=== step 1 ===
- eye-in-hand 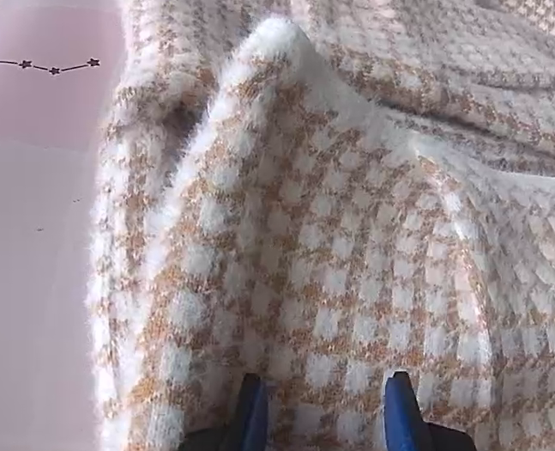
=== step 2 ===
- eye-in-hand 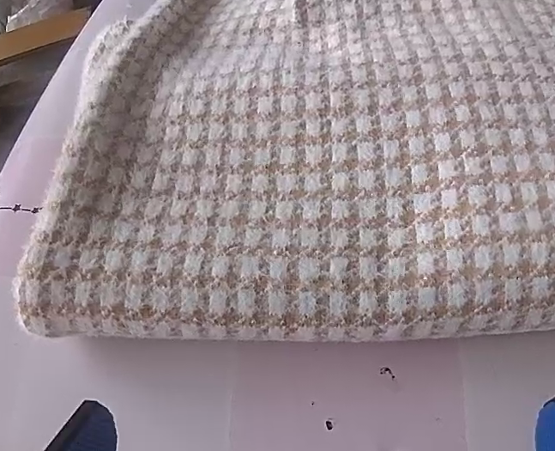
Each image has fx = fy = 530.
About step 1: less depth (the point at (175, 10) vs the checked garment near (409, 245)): The checked garment near (409, 245)
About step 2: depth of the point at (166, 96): 25.5 centimeters
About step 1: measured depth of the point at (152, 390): 10.8 centimeters
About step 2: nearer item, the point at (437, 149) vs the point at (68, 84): The point at (437, 149)
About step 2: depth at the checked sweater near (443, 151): 21.4 centimeters
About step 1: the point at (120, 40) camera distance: 22.3 centimeters
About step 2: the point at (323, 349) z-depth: 21.7 centimeters
